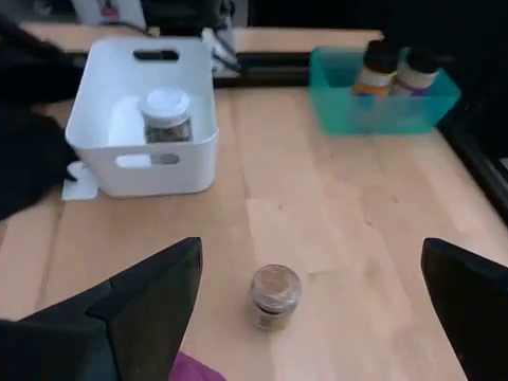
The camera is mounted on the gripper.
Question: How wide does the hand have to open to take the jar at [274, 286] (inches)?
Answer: 1.5 in.

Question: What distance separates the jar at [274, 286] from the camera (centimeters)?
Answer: 26.2 cm.

